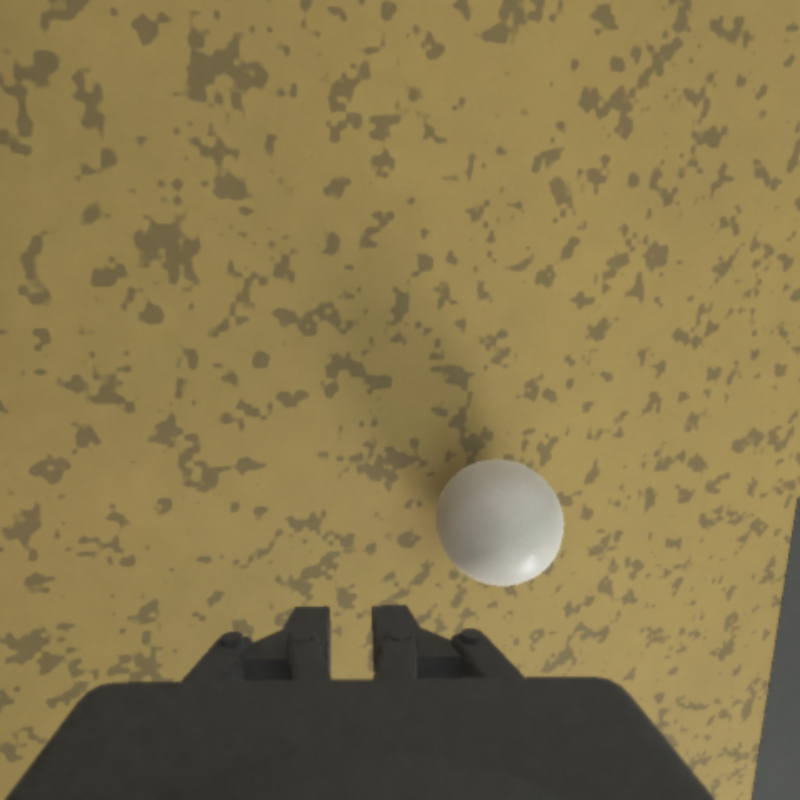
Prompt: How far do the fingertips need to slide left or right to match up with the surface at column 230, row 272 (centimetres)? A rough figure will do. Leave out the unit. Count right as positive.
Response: -4

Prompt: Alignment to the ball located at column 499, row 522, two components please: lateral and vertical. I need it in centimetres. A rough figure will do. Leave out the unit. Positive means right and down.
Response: 5, -2

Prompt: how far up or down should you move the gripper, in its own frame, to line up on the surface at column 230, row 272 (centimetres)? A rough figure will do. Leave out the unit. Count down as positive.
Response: -9

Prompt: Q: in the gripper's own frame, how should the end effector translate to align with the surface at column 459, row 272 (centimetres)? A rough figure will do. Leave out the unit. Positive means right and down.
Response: 4, -9

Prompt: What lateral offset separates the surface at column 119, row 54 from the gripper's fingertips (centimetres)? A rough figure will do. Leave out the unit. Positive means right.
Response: -6

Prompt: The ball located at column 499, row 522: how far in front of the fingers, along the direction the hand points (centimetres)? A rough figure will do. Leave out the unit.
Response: 5

